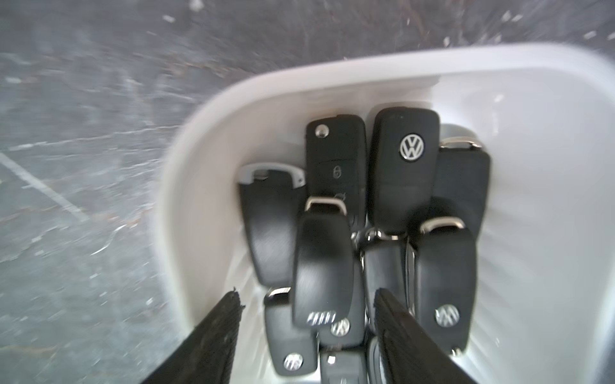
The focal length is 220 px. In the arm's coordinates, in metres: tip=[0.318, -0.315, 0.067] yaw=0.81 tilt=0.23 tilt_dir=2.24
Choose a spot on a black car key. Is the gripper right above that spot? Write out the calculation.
Black car key: at (320, 266)
Spot straight below the gripper: (306, 281)
Gap right in the image: about 0.008 m
Gap up in the image: about 0.008 m
Image right, in the arm's axes = (cos(yaw), sin(yaw)) = (cos(0.81), sin(0.81)) = (0.689, 0.724)
Image up, in the arm's axes = (-sin(yaw), cos(yaw)) = (-0.724, 0.689)
Move = gap right * image right + gap up * image up = 0.008 * (0.689, 0.724) + 0.008 * (-0.724, 0.689) = (0.000, 0.011) m
New position = tip + move = (0.318, -0.315) + (0.000, 0.011) = (0.318, -0.304) m
Distance to move = sqrt(0.000^2 + 0.011^2) = 0.011 m
Lined up (within 0.02 m)? 0.011 < 0.02, so yes
